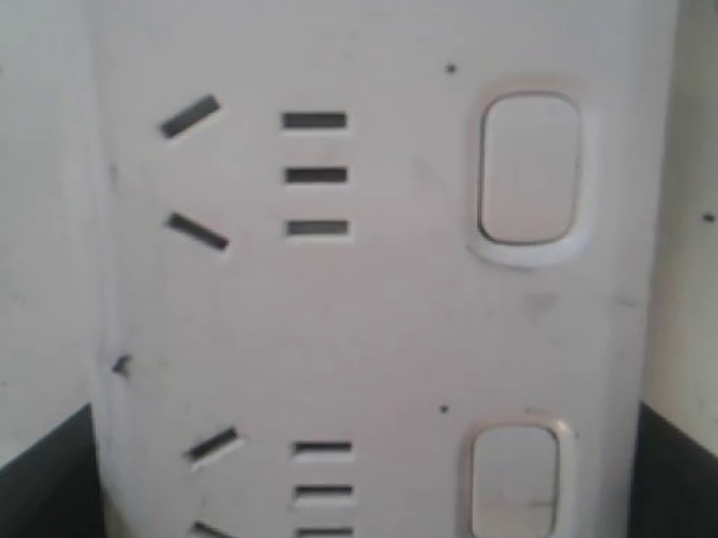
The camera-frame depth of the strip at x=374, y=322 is 7 cm.
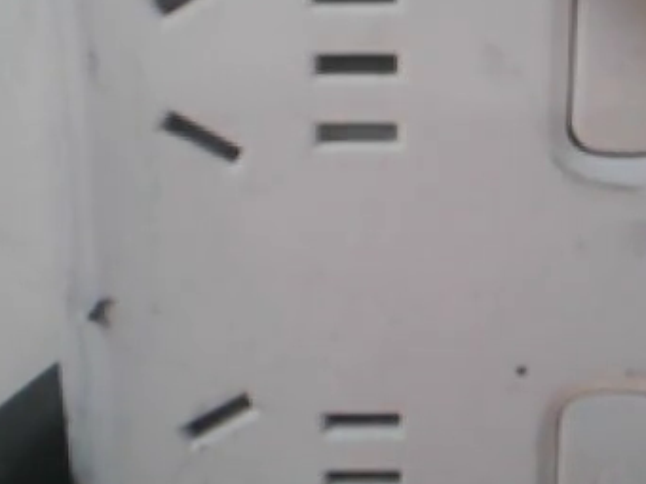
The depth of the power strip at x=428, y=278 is 8 cm.
